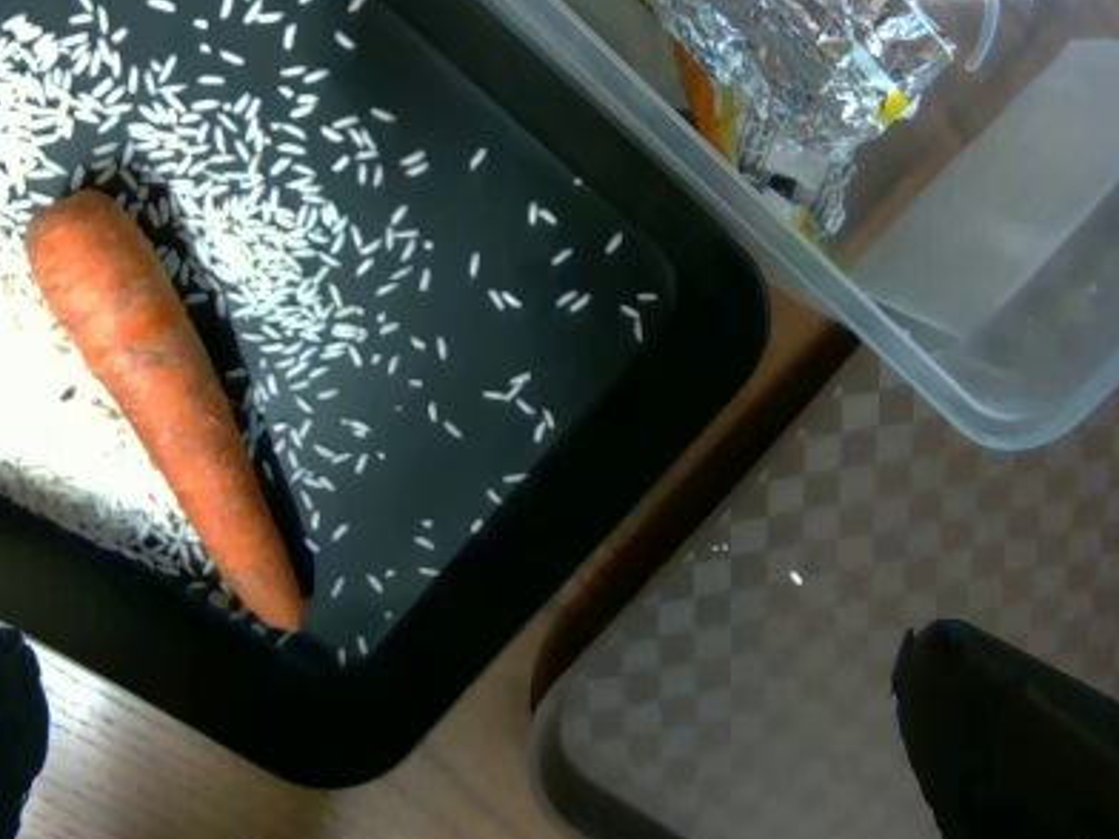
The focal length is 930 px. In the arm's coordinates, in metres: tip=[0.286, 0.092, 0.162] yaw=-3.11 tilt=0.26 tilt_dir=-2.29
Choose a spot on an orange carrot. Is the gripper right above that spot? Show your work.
Orange carrot: pixel (98, 272)
Going straight down, the gripper lands at: (351, 306)
Offset right in the picture ~ -0.061 m
Offset up in the picture ~ 0.016 m
Picture right, in the arm's axes = (cos(yaw), sin(yaw)) = (cos(-3.11), sin(-3.11)) = (-1.000, -0.032)
Picture up, in the arm's axes = (-sin(yaw), cos(yaw)) = (0.032, -1.000)
Move = offset right * picture right + offset up * picture up = -0.061 * (-1.000, -0.032) + 0.016 * (0.032, -1.000) = (0.062, -0.014) m
Target = tip + move = (0.286, 0.092) + (0.062, -0.014) = (0.348, 0.078) m
Distance to move = sqrt(0.062**2 + (-0.014)**2) = 0.064 m
Lined up (within 0.02 m)? 0.064 >= 0.02, so no
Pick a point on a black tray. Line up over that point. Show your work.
Black tray: pixel (326, 720)
Going straight down, the gripper lands at: (351, 306)
Offset right in the picture ~ -0.010 m
Offset up in the picture ~ -0.128 m
Picture right, in the arm's axes = (cos(yaw), sin(yaw)) = (cos(-3.11), sin(-3.11)) = (-1.000, -0.032)
Picture up, in the arm's axes = (-sin(yaw), cos(yaw)) = (0.032, -1.000)
Move = offset right * picture right + offset up * picture up = -0.010 * (-1.000, -0.032) + (-0.128) * (0.032, -1.000) = (0.006, 0.128) m
Target = tip + move = (0.286, 0.092) + (0.006, 0.128) = (0.292, 0.220) m
Distance to move = sqrt(0.006**2 + 0.128**2) = 0.128 m
Lined up to begin with (within 0.02 m)? 0.128 >= 0.02, so no
